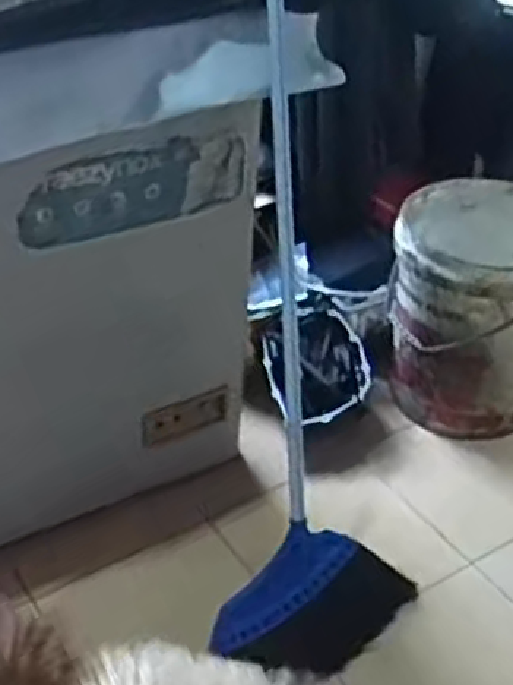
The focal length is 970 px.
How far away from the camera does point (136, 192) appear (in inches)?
51.26

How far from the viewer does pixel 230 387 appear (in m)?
1.642

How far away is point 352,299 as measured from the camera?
6.424 ft

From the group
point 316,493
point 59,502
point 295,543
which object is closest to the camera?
point 295,543

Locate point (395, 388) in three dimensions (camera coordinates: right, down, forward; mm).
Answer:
(274, 91, 1902)

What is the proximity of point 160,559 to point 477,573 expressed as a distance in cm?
51.6

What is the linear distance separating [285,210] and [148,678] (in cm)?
78.6

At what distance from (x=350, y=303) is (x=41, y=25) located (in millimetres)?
989

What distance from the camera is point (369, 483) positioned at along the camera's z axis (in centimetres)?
171.4

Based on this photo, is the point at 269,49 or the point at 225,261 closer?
the point at 269,49

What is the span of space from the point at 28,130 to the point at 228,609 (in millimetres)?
672

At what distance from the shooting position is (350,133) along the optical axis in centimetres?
202.2

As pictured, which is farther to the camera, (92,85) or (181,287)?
(181,287)

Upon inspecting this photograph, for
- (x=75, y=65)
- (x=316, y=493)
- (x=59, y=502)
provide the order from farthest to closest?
(x=316, y=493)
(x=59, y=502)
(x=75, y=65)

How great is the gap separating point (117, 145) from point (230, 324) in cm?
42.2

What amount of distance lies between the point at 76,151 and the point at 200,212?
21.7 centimetres

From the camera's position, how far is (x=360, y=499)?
1.707 meters

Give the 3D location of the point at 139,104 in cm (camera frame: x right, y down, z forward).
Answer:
(-13.9, -28.2, 115.7)

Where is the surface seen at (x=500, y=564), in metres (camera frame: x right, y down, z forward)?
(0.395, 0.359, 1.558)

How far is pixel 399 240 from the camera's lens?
173.8 centimetres

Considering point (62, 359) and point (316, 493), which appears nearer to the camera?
point (62, 359)

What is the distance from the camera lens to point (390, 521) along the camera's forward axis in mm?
1669

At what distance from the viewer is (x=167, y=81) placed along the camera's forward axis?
1.152 metres
